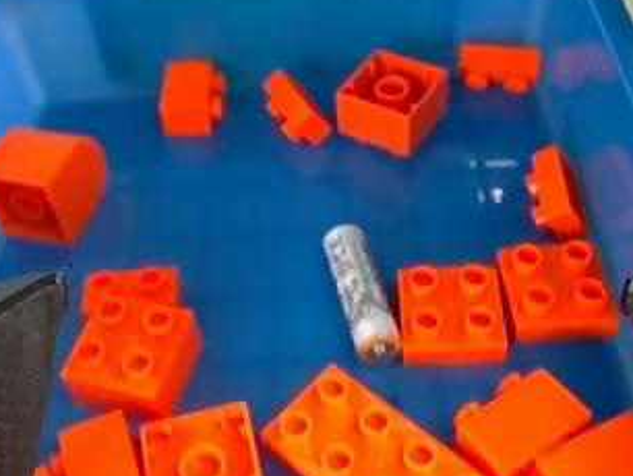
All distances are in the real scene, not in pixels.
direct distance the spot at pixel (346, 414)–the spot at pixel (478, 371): 0.041 m.
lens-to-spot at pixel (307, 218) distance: 0.275 m.
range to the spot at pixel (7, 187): 0.264 m.
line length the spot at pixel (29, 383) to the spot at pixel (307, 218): 0.190 m.
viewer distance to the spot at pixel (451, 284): 0.242 m.
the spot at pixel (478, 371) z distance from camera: 0.229 m.
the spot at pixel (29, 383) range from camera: 0.088 m.
